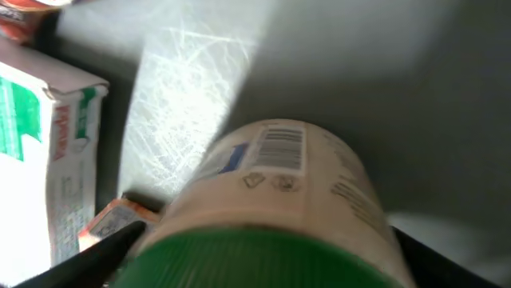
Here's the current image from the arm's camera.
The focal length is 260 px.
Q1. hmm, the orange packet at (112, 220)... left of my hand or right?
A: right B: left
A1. B

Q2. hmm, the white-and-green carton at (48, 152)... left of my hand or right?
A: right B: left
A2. B

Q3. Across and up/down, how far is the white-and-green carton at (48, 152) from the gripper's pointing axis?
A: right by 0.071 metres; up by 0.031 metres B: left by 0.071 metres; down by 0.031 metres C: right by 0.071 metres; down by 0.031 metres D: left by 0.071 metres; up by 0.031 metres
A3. D

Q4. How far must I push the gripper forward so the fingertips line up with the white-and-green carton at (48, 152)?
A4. 0.006 metres

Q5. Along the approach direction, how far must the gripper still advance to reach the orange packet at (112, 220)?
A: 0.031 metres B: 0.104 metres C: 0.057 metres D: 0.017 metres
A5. D

